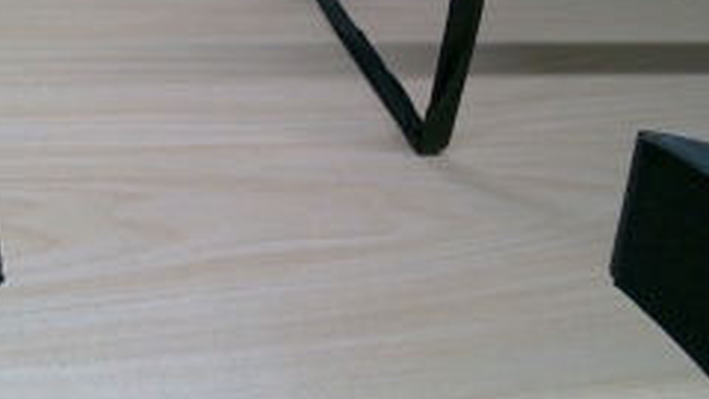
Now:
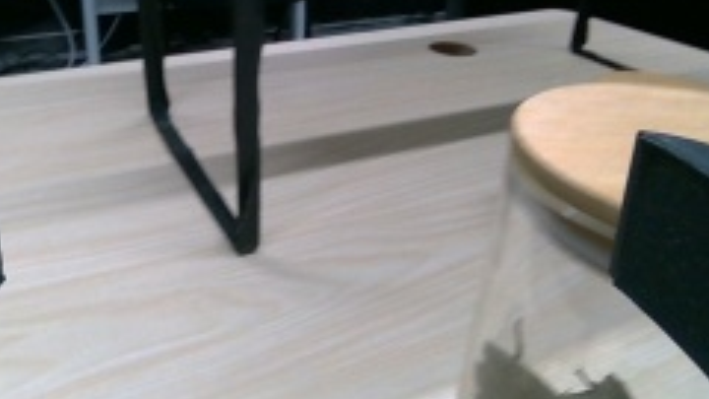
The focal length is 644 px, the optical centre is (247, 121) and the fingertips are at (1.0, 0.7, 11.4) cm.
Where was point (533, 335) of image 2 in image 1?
out of view
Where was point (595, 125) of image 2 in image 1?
out of view
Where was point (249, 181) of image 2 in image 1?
[448, 76]
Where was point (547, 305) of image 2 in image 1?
out of view
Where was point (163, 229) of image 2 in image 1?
[324, 110]
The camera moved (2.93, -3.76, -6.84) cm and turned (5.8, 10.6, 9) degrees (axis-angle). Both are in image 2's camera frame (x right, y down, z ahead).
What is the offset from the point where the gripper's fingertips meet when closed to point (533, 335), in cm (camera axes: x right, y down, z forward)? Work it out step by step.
Match in image 1: out of view, so can't triangulate
Depth by eye ≈ 12.5 cm
Right of the camera = (x − centre x) × depth / focal length = (533 − 247) × 12.5 / 644 = 5.6 cm
Down from the camera = (y − centre y) × depth / focal length = (335 − 121) × 12.5 / 644 = 4.2 cm
From the fingertips = (right, down, depth) − fingertips = (5.6, 4.2, 12.5) − (1.0, 0.7, 11.4) = (4.6, 3.5, 1.1) cm
Between the fingers? no
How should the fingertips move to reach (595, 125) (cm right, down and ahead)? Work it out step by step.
Match in image 1: out of view, so can't triangulate
Depth by eye ≈ 13.0 cm
Right of the camera = (x − centre x) × depth / focal length = (595 − 247) × 13.0 / 644 = 7.0 cm
Down from the camera = (y − centre y) × depth / focal length = (125 − 121) × 13.0 / 644 = 0.1 cm
From the fingertips = (right, down, depth) − fingertips = (7.0, 0.1, 13.0) − (1.0, 0.7, 11.4) = (6.0, -0.6, 1.6) cm
Between the fingers? no
